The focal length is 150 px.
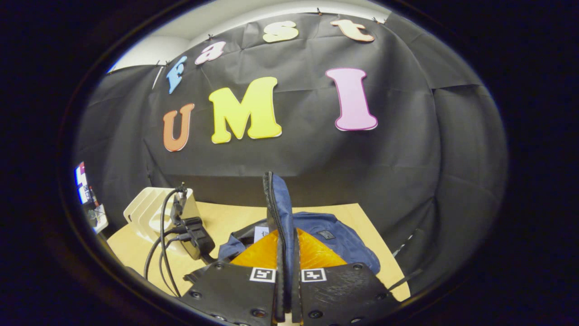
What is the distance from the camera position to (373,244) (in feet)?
1.183

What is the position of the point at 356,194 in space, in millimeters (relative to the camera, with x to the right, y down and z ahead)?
(293, 87, 577)

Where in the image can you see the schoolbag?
(337, 240)

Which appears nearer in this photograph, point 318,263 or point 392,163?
point 318,263

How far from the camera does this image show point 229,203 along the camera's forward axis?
71.2cm

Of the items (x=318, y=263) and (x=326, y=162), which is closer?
(x=318, y=263)

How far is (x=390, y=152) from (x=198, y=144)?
2.861ft

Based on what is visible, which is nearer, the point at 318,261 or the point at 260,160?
the point at 318,261

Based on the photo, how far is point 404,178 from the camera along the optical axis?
0.480 m

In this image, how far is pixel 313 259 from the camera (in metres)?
0.083

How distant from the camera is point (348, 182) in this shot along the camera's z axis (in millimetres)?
562

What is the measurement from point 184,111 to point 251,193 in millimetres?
634

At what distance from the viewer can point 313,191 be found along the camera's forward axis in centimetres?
60.5

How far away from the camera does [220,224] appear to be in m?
0.540

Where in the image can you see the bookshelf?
[147,213]

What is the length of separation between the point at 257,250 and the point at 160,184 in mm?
940

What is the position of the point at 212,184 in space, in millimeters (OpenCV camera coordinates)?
(-375, 42, 688)

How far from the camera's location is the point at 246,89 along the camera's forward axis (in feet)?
1.744

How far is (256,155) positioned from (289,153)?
0.140 meters
